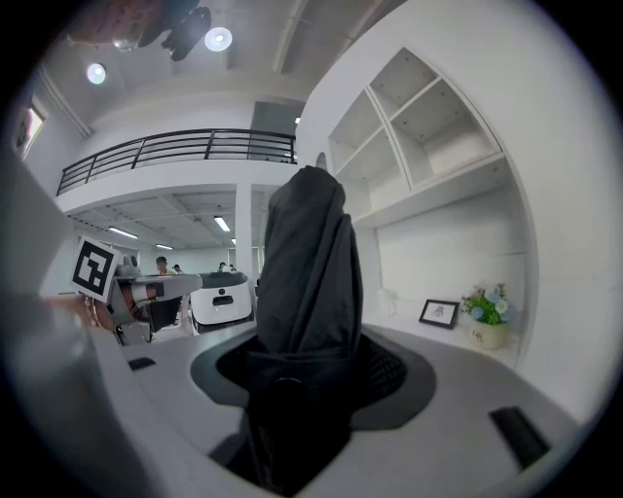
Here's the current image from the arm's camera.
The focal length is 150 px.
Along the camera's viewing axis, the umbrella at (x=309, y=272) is 80 mm out.
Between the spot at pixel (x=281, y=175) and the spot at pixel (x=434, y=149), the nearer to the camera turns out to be the spot at pixel (x=434, y=149).
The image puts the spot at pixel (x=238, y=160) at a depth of 2006 mm.
